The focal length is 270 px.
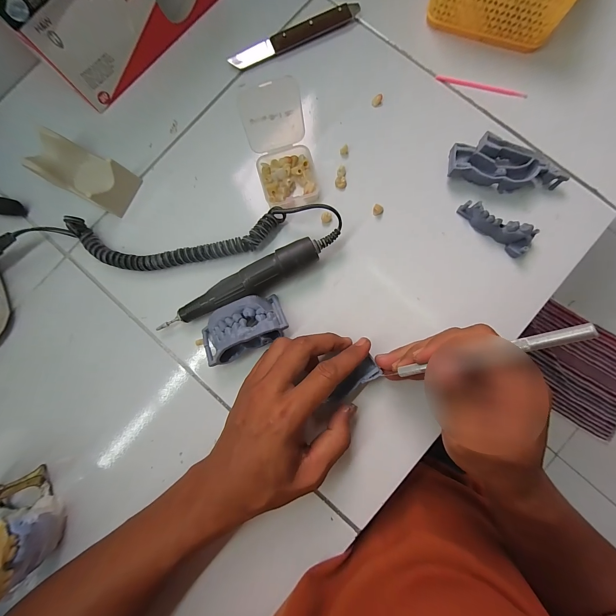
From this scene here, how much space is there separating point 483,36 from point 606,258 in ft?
3.637

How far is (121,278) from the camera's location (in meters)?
0.275

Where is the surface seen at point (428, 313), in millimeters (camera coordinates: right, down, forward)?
(118, 5, 265)

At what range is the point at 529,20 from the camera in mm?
260

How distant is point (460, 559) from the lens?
0.788ft

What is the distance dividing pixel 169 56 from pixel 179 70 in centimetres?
1.4

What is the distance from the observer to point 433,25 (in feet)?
0.954

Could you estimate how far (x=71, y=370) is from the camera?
0.360 m

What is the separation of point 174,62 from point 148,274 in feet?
0.802

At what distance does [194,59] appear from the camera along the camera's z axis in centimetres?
31.1

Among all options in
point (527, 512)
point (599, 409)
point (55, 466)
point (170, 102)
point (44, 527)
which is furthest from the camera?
point (599, 409)

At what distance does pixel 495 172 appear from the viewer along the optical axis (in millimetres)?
259

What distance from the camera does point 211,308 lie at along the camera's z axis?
0.836 feet

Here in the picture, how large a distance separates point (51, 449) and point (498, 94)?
0.723 m

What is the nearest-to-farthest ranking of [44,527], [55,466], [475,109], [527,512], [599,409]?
[527,512]
[44,527]
[55,466]
[475,109]
[599,409]

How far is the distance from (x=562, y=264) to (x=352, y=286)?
0.205 metres

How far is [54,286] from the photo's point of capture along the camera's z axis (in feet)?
0.943

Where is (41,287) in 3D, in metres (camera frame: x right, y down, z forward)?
(-0.274, -0.021, 0.278)

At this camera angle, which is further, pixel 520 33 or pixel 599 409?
pixel 599 409

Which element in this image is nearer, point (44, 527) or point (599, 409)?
point (44, 527)

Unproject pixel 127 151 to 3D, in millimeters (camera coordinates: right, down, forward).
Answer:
(-199, -173, 298)

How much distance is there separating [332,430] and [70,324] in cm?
33.8

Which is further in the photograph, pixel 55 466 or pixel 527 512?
pixel 55 466
